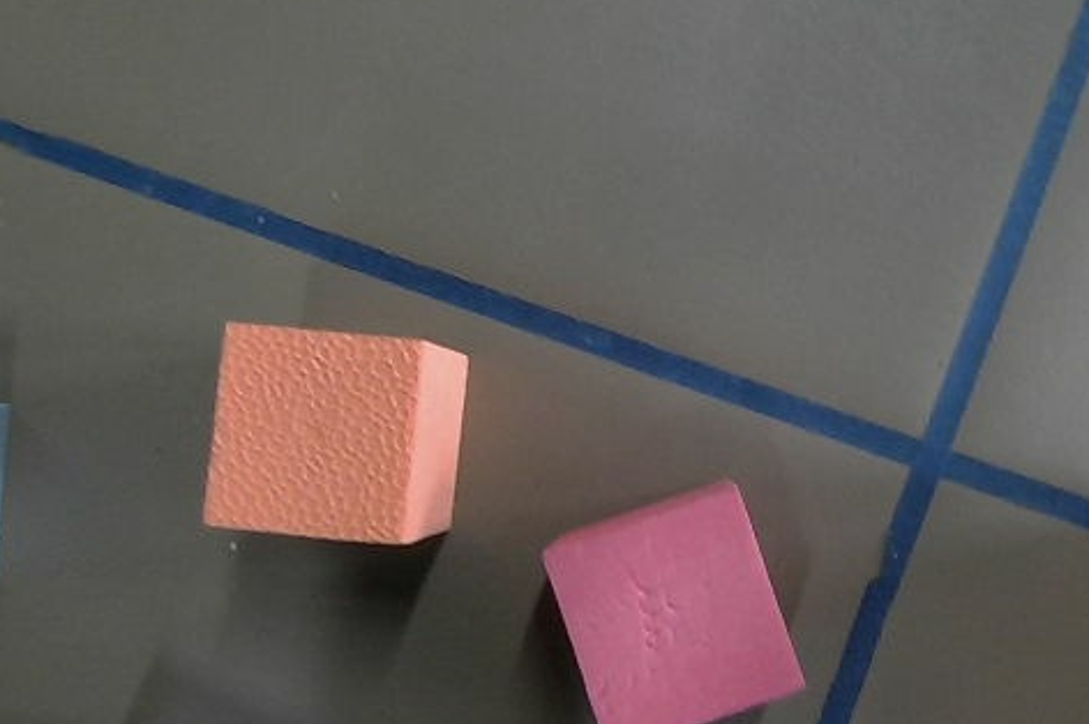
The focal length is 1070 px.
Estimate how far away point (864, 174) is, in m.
0.36
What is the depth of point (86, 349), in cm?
37.6
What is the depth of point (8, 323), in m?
0.38
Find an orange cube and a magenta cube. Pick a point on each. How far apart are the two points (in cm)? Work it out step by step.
Orange cube: at (335, 443), depth ≈ 30.9 cm
Magenta cube: at (670, 607), depth ≈ 30.5 cm
Difference across the image ≈ 10.7 cm
Depth difference = 30.9 - 30.5 = 0.4 cm
Total distance = √(difference across the image² + depth difference²) = √(10.7² + 0.4²) = 10.7 cm
